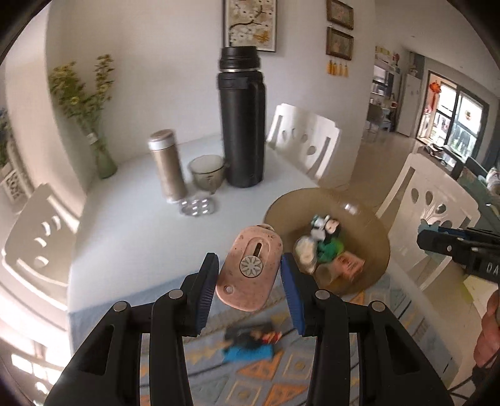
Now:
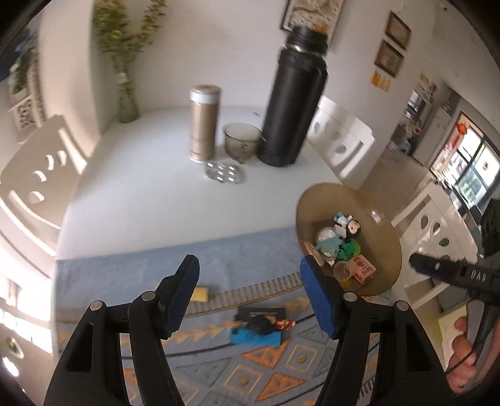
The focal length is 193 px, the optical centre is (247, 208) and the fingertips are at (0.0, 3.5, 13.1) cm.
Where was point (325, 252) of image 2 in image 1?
[303, 260]
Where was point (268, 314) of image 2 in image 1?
[254, 329]
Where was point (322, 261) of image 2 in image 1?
[303, 269]
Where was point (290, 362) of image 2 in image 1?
[287, 372]
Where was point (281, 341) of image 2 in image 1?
[274, 354]
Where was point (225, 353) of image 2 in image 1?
[222, 372]
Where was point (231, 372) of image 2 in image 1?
[231, 388]
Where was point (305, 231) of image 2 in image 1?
[283, 243]
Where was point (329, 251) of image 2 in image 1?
[308, 258]
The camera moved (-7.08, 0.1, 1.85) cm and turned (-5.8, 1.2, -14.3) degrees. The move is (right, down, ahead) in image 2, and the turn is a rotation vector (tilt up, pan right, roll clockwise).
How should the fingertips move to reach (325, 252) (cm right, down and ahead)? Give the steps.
In image 1: (303, 260)
Lens distortion: too large to triangulate
Depth by eye ≈ 34.3 cm
Right of the camera ≈ 14.9 cm
Down from the camera ≈ 8.4 cm
Offset = (right, down, depth) − fingertips = (14.9, 8.4, 34.3) − (0.0, 3.5, 13.1) = (14.9, 4.9, 21.2) cm
Between the fingers? no
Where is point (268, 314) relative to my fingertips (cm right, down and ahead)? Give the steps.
In image 1: (254, 329)
Lens distortion: too large to triangulate
Depth by eye ≈ 26.4 cm
Right of the camera ≈ 3.2 cm
Down from the camera ≈ 16.2 cm
Offset = (right, down, depth) − fingertips = (3.2, 16.2, 26.4) − (0.0, 3.5, 13.1) = (3.2, 12.7, 13.3) cm
Between the fingers? no
